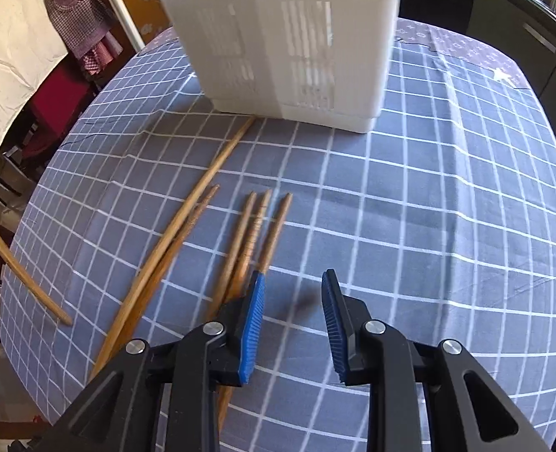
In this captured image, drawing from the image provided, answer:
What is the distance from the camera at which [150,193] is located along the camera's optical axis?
0.581ft

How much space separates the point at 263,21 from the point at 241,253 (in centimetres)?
13.0

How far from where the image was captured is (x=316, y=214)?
0.15 meters

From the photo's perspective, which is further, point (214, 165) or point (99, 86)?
point (99, 86)

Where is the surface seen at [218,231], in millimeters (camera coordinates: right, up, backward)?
(-36, -3, -155)

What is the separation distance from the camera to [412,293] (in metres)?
0.12

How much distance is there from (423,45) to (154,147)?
0.30m

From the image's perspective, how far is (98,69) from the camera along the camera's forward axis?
34.76 inches

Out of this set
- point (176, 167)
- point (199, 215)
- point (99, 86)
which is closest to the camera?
point (199, 215)

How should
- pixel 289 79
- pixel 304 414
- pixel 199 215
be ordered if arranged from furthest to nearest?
pixel 199 215 → pixel 289 79 → pixel 304 414

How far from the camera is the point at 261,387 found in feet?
0.38

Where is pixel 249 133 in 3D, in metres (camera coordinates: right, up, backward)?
(-0.022, 0.069, -0.182)

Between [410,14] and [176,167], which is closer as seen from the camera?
[176,167]

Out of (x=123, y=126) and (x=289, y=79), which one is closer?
(x=289, y=79)

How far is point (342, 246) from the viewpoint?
13.8 centimetres

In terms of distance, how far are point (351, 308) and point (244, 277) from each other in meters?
0.07

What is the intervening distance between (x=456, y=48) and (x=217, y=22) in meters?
0.29

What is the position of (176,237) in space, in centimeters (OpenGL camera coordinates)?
(-6.6, -0.8, -15.8)

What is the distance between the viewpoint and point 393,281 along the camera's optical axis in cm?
12.6

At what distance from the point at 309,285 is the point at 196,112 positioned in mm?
173

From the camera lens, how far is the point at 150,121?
0.702 ft

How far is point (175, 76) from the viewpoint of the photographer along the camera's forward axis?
9.55 inches

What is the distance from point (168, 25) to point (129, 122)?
143.5 centimetres
